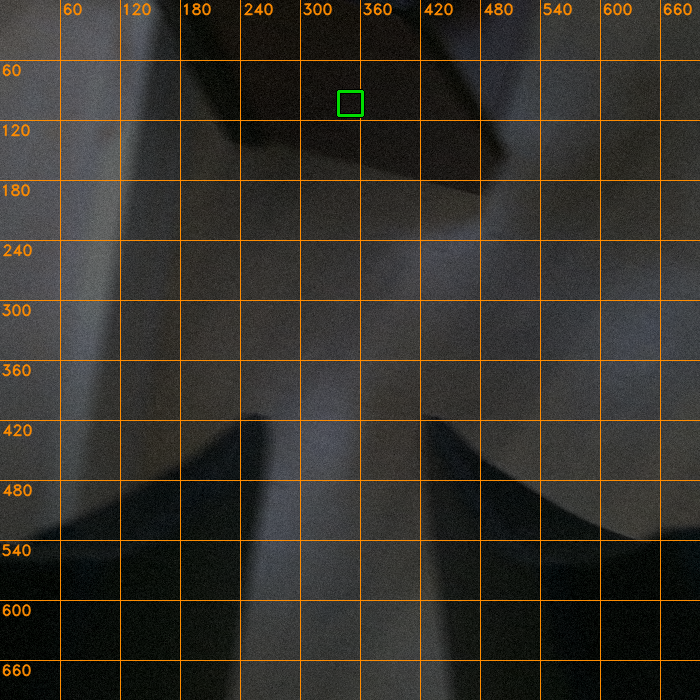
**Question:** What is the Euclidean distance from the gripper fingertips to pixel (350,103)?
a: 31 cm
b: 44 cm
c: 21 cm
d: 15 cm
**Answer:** d

